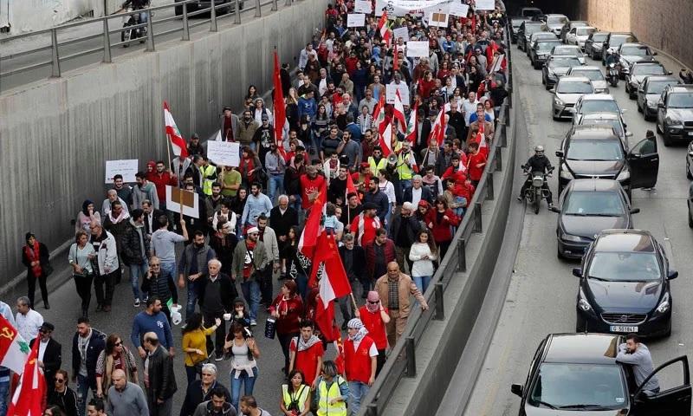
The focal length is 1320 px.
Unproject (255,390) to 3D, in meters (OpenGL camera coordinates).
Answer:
(-1.13, -2.25, -16.27)

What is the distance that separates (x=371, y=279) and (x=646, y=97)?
22.0 metres

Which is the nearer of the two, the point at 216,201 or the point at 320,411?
the point at 320,411

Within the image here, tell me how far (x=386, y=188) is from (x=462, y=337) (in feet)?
12.0

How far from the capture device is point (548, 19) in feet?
234

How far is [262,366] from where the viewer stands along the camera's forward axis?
17156 millimetres

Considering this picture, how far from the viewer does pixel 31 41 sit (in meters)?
22.2

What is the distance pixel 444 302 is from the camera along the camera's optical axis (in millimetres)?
17391

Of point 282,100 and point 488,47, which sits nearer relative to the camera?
point 282,100

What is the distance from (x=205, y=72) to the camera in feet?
97.0

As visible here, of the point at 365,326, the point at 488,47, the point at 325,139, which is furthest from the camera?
the point at 488,47

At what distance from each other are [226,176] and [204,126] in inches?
309

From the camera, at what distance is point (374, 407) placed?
1255 cm

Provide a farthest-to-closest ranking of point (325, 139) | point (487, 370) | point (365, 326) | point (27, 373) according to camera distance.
point (325, 139) → point (487, 370) → point (365, 326) → point (27, 373)

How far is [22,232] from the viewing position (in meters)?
19.9

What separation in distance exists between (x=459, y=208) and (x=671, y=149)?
556 inches

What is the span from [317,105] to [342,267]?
13214 millimetres

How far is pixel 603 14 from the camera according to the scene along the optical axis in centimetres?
7425

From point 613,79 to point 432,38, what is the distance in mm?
11122

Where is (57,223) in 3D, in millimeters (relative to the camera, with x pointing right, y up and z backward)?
(-4620, -242, -21062)

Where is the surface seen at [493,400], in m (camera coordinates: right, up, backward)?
(1.86, -2.44, -16.69)

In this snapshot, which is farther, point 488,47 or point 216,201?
point 488,47

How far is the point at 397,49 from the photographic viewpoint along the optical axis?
33.3 meters
